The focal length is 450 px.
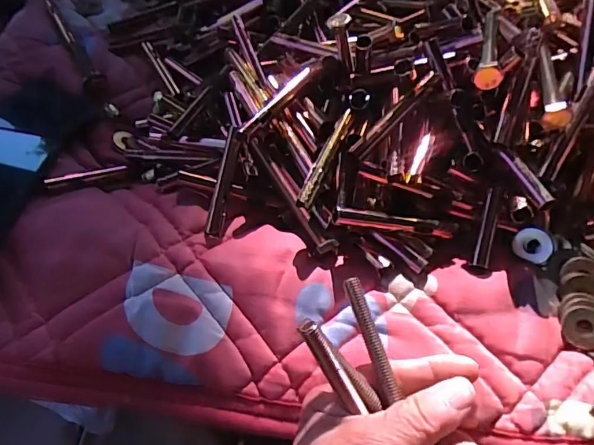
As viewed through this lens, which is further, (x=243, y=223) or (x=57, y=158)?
(x=57, y=158)

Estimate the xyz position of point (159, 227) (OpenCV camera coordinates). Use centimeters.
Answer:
(-9.8, 0.4, 31.5)

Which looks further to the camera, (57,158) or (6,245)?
(57,158)

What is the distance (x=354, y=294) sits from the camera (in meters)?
0.244

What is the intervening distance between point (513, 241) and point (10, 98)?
0.422m

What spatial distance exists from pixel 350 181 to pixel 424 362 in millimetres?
135

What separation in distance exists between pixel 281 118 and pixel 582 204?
0.217m

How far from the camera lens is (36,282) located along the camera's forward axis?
0.276 meters

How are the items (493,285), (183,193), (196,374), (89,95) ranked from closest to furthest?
(196,374), (493,285), (183,193), (89,95)

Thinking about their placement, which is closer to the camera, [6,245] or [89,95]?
[6,245]

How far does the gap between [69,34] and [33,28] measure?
3.9cm

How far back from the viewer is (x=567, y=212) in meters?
0.329

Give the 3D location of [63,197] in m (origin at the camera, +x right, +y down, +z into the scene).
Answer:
(-0.174, -0.019, 0.325)

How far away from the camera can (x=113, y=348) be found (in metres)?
0.264

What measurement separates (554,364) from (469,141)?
0.153m

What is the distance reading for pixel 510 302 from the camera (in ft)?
0.974

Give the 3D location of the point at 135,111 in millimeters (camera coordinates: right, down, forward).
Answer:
(-155, -106, 424)

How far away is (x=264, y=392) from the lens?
27.9 centimetres

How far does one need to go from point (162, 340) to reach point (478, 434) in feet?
0.631

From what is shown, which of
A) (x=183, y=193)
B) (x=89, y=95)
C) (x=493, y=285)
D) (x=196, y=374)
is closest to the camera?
(x=196, y=374)

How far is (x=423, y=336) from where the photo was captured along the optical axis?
0.287 metres

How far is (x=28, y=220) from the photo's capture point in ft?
0.957

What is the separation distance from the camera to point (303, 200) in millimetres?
295
